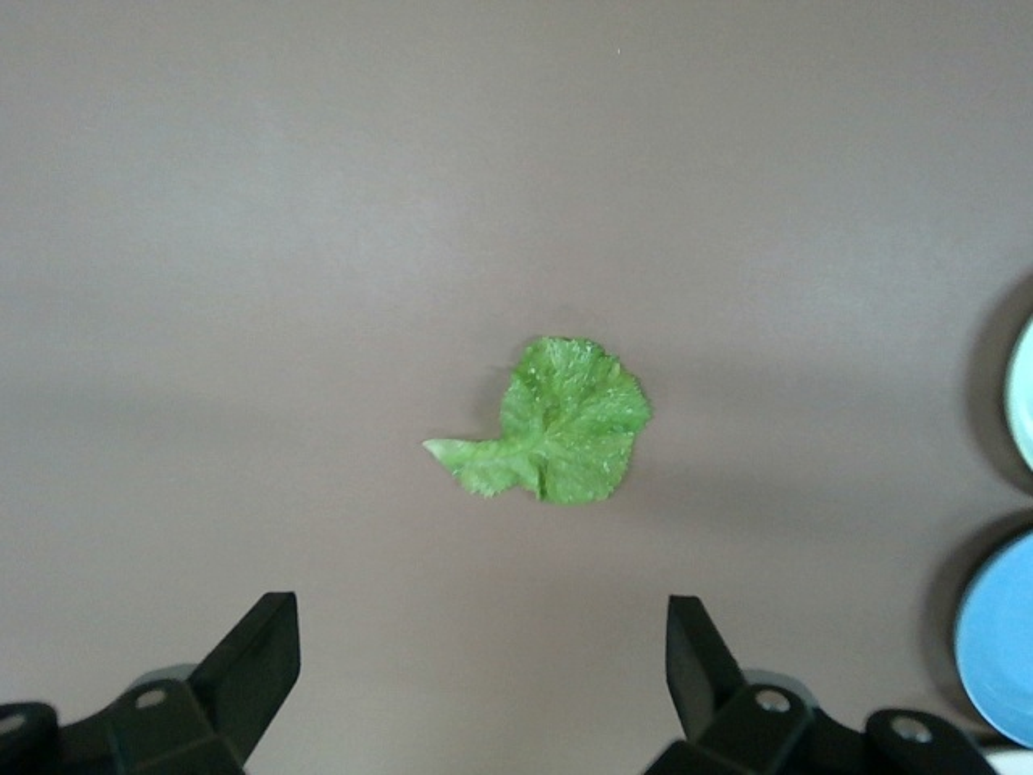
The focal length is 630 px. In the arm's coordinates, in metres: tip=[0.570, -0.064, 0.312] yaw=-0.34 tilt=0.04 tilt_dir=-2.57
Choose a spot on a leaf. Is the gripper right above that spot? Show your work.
Leaf: at (557, 423)
Spot straight below the gripper: (519, 425)
Gap right in the picture ≈ 0.028 m
Gap up in the picture ≈ 0.001 m
Picture right, in the arm's axes = (cos(yaw), sin(yaw)) = (cos(-0.34), sin(-0.34)) = (0.943, -0.333)
Picture up, in the arm's axes = (-sin(yaw), cos(yaw)) = (0.333, 0.943)
Move = gap right × picture right + gap up × picture up = 0.028 × (0.943, -0.333) + 0.001 × (0.333, 0.943) = (0.027, -0.008) m
New position = tip + move = (0.570, -0.064) + (0.027, -0.008) = (0.597, -0.072) m
Distance to move = √(0.027² + (-0.008)²) = 0.028 m
Lined up (within 0.02 m)? 0.028 ≥ 0.02, so no
